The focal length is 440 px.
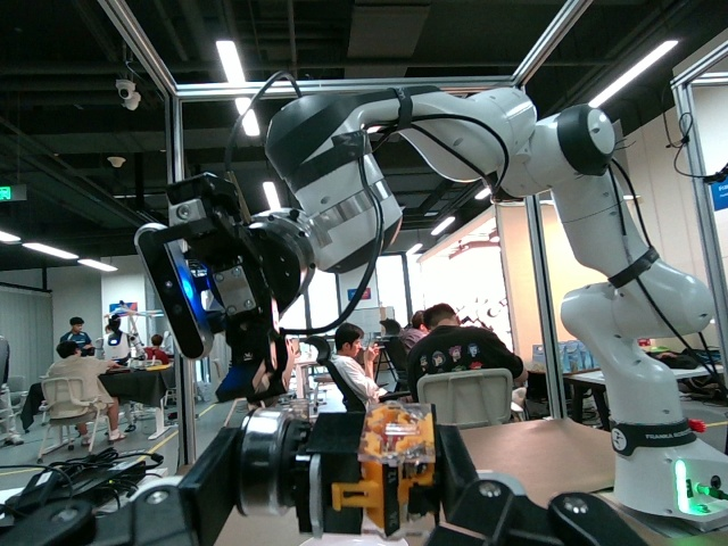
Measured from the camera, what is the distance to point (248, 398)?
32.2 cm

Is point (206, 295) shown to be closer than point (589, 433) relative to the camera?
Yes

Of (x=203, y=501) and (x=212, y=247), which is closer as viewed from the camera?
(x=203, y=501)

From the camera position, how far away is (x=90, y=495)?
40.75 inches

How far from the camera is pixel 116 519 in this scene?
4.29 inches

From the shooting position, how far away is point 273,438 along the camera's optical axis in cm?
14.0

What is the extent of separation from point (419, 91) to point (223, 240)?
301 millimetres

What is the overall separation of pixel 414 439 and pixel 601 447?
1.224 m

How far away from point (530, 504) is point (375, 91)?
43.6 centimetres

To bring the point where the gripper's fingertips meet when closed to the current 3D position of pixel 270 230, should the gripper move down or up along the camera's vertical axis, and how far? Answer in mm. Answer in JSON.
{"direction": "up", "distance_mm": 103}

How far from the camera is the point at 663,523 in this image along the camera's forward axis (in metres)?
0.666

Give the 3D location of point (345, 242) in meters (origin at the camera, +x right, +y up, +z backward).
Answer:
(-0.021, 0.033, -0.421)

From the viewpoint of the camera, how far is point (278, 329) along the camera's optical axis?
1.222 ft

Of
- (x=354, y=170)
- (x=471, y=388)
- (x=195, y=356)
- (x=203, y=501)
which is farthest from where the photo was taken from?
(x=471, y=388)

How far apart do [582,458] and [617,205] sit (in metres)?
0.706

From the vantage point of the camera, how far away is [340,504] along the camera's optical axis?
0.134 metres

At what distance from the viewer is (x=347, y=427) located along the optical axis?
14.8 cm

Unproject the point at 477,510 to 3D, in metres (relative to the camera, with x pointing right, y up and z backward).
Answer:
(0.026, -0.055, -0.104)

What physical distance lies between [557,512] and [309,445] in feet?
0.237

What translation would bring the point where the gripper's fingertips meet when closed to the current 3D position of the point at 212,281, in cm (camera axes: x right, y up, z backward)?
(-10.7, 6.0, -16.8)

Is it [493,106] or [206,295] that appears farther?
[493,106]

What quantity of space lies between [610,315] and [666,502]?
0.932 feet

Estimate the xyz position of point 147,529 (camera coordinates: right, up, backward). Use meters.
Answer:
(-0.048, -0.055, -0.096)

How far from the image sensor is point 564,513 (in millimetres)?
100

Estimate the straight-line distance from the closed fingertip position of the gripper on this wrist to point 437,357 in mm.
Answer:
2001

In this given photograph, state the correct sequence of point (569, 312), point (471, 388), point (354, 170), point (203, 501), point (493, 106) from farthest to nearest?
point (471, 388), point (569, 312), point (493, 106), point (354, 170), point (203, 501)

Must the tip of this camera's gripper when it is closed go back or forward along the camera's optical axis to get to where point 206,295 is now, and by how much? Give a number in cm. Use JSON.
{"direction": "forward", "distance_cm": 16.4}
